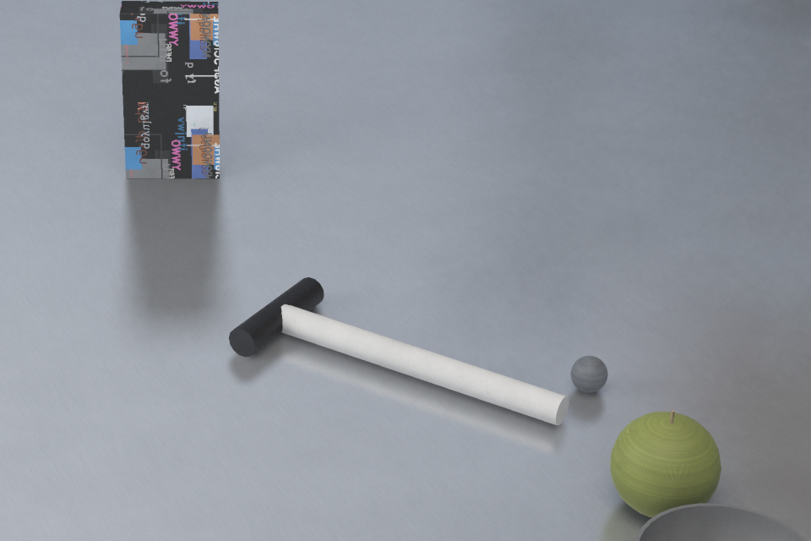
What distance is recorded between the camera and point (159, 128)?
5.526 ft

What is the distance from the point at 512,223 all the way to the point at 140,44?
16.16 inches

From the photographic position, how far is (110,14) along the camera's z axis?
214.2 cm

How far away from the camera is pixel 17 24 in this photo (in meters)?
2.094

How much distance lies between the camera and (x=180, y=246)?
62.28 inches

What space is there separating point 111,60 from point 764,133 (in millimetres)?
780

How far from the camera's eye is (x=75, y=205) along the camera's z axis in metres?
1.649

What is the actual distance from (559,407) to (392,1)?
1.040 metres

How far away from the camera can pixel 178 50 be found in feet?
5.404

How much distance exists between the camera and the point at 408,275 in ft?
5.086

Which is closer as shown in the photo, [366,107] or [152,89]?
[152,89]

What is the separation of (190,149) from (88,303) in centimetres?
27.8

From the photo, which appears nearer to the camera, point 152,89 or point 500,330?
point 500,330

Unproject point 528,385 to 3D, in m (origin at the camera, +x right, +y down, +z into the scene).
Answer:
(0.100, 0.093, 1.341)

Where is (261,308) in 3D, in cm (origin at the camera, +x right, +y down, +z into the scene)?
(-12.9, 3.4, 148.3)

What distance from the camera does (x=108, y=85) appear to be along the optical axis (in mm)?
1929

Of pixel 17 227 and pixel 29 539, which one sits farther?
pixel 17 227
